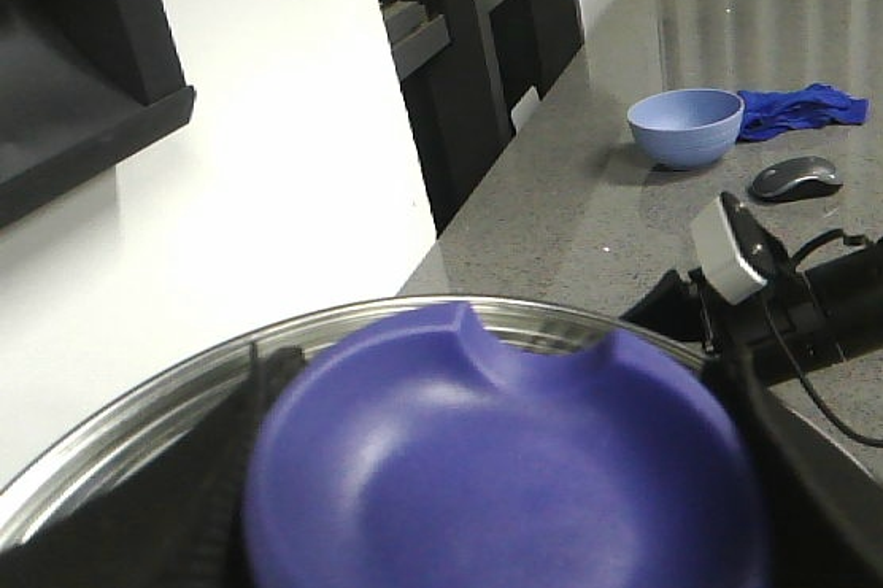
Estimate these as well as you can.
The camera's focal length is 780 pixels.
Q1. Compared with panning left, does panning the camera right carry less or more chance of the mouse located at <796, 178> blocking the middle of the view? Format: JSON
A1. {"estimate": "more"}

Q2. If you covered the half of the photo that does show the mouse located at <796, 178>, which half would stay visible, left or right? Format: JSON
A2. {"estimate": "left"}

